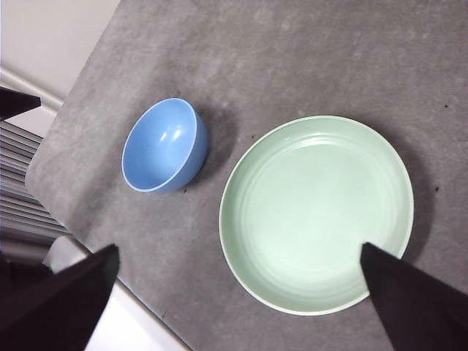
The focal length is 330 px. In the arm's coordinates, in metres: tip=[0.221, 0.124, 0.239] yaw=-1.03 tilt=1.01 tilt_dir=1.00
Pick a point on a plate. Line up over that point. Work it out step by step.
Plate: at (316, 213)
Spot straight below the gripper: (383, 310)
Offset right in the image ≈ -0.045 m
Offset up in the image ≈ 0.094 m
Image right, in the arm's axes = (cos(yaw), sin(yaw)) = (cos(-1.03), sin(-1.03)) = (0.515, -0.857)
Image up, in the arm's axes = (-sin(yaw), cos(yaw)) = (0.857, 0.515)
Move = offset right × image right + offset up × image up = -0.045 × (0.515, -0.857) + 0.094 × (0.857, 0.515) = (0.057, 0.087) m
Target = tip + move = (0.221, 0.124) + (0.057, 0.087) = (0.278, 0.211) m
Distance to move = √(0.057² + 0.087²) = 0.104 m
Lined up before the move (within 0.02 m)? 0.104 ≥ 0.02, so no
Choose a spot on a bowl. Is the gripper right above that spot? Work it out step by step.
Bowl: at (162, 145)
Spot straight below the gripper: (383, 310)
Offset right in the image ≈ -0.266 m
Offset up in the image ≈ 0.243 m
Image right, in the arm's axes = (cos(yaw), sin(yaw)) = (cos(-1.03), sin(-1.03)) = (0.515, -0.857)
Image up, in the arm's axes = (-sin(yaw), cos(yaw)) = (0.857, 0.515)
Move = offset right × image right + offset up × image up = -0.266 × (0.515, -0.857) + 0.243 × (0.857, 0.515) = (0.071, 0.353) m
Target = tip + move = (0.221, 0.124) + (0.071, 0.353) = (0.292, 0.477) m
Distance to move = √(0.071² + 0.353²) = 0.360 m
Lined up (within 0.02 m)? 0.360 ≥ 0.02, so no
